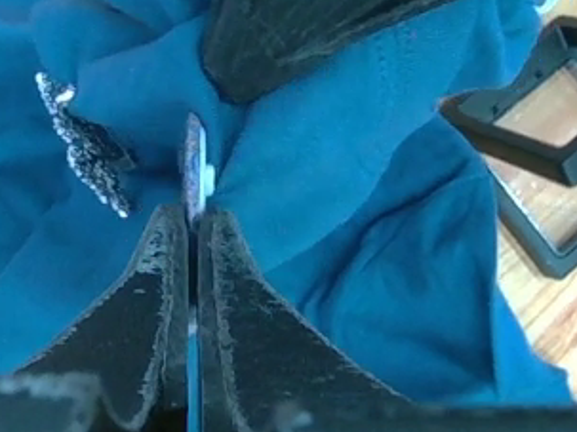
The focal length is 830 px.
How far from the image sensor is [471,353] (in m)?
0.28

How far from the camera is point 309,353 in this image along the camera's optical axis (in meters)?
0.09

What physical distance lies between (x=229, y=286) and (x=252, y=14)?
5.8 centimetres

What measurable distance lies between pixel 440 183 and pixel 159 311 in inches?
7.87

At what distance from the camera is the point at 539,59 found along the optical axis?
33.1 centimetres

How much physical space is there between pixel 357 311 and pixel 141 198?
11.5 cm

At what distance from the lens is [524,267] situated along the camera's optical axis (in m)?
0.34

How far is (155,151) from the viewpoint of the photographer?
0.18 meters

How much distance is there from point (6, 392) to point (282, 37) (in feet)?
0.40

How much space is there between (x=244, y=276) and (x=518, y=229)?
0.784 feet

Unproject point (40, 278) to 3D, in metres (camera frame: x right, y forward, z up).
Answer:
(-0.081, 0.266, -0.020)

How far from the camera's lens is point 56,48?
0.19 metres

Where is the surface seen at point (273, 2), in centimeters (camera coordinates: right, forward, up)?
(-0.3, 14.4, 3.8)

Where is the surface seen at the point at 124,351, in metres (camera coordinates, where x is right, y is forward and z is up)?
(-0.017, 0.086, -0.014)

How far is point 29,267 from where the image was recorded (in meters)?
0.27

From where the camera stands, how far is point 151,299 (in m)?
0.10

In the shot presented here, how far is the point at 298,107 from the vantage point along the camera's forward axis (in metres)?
0.16
